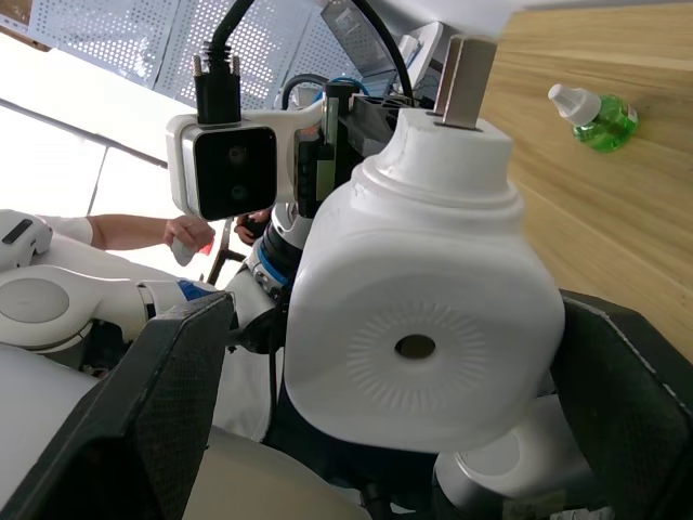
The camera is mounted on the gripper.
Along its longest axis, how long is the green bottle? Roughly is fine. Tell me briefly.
Looks like 8 cm.
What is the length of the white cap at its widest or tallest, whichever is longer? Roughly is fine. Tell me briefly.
Around 4 cm, longest side.
